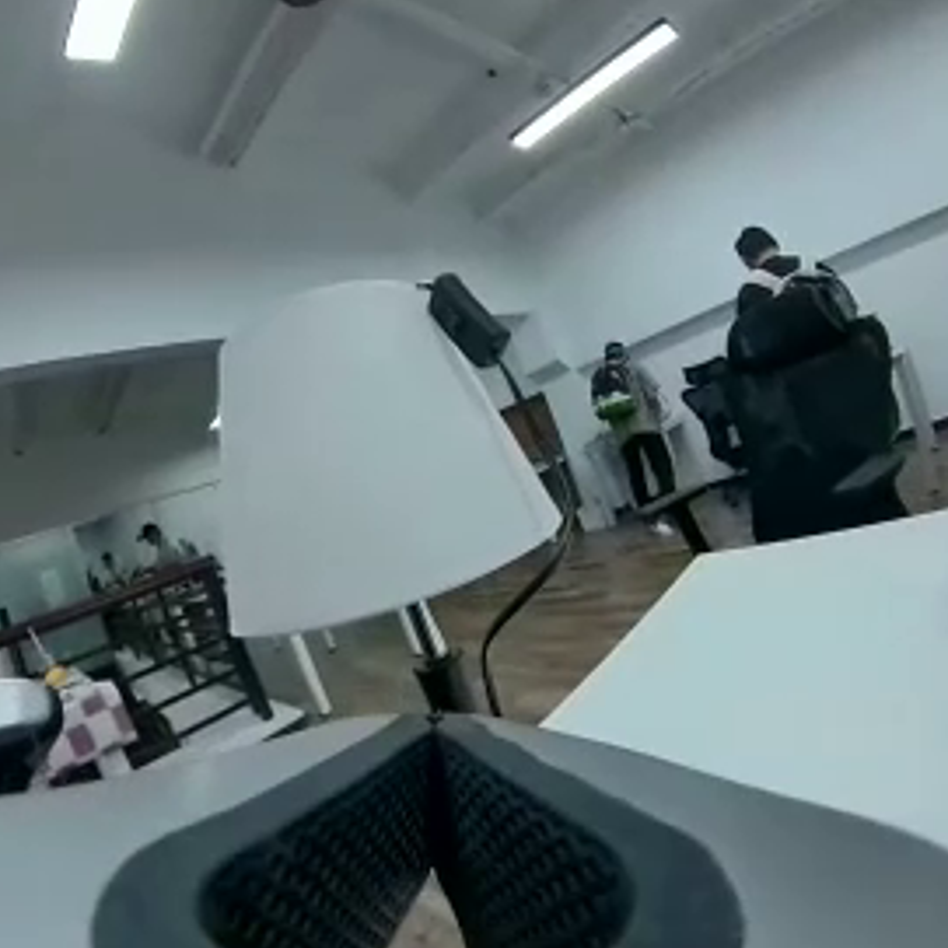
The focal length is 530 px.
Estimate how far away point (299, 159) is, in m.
3.347
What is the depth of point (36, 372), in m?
2.395
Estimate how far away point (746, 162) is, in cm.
301.2
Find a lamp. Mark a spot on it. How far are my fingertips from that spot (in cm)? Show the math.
Where the fingertips would meet: at (404, 715), depth ≈ 10.7 cm
Lamp: at (365, 460), depth ≈ 24.9 cm
Forward = object depth - fingertip depth = 24.9 - 10.7 = 14.2 cm
Right of the fingertips ≈ -2.7 cm
Down from the fingertips ≈ -5.6 cm
Straight-line distance = sqrt(forward^2 + right^2 + down^2) = sqrt(14.2^2 + (-2.7)^2 + (-5.6)^2) = 15.5 cm
